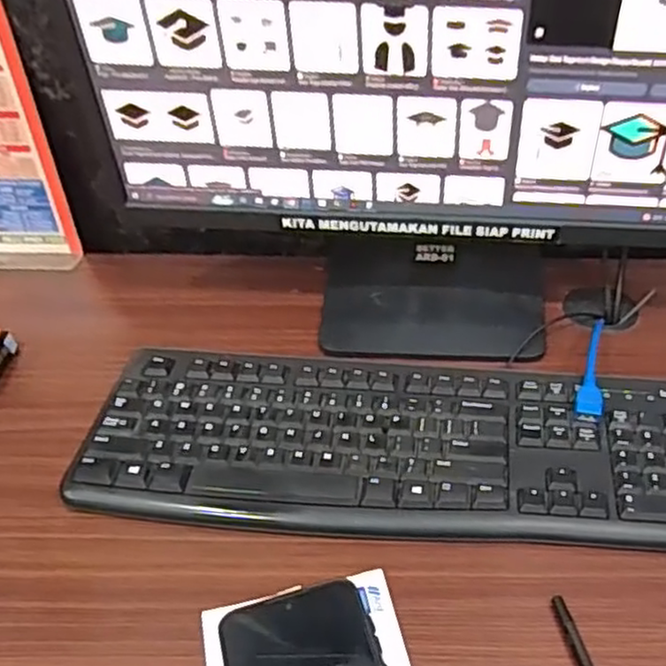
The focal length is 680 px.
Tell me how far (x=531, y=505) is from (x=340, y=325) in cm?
24.2

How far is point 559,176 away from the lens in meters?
0.512

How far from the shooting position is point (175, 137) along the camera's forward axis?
0.547 metres

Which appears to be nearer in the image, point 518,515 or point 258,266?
point 518,515

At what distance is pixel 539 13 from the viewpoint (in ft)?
1.500

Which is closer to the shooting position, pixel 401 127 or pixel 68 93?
pixel 401 127

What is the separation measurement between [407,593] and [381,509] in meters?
0.057

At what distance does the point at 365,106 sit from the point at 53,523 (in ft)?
1.152

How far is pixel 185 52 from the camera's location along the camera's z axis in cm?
51.0

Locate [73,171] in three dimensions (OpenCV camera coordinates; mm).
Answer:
(-229, -138, 696)

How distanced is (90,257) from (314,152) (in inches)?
11.37

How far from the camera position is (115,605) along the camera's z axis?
0.396 m

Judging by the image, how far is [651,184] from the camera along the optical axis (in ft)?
1.646

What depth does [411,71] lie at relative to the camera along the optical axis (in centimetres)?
49.1

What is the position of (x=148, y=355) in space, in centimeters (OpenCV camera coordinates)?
(-13.8, 2.3, 55.0)

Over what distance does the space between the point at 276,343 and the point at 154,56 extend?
0.691 ft

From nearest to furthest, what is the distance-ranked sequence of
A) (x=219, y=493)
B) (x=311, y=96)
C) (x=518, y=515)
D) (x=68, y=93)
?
1. (x=518, y=515)
2. (x=219, y=493)
3. (x=311, y=96)
4. (x=68, y=93)

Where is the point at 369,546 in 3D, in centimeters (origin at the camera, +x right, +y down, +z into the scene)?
(2.3, 13.4, 40.6)

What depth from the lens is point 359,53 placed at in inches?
19.33

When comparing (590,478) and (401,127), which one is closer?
(590,478)

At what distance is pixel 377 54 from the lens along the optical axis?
1.607 ft

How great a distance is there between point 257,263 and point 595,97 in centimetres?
33.9

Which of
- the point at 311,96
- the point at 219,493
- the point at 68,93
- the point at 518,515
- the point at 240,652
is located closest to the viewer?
the point at 240,652
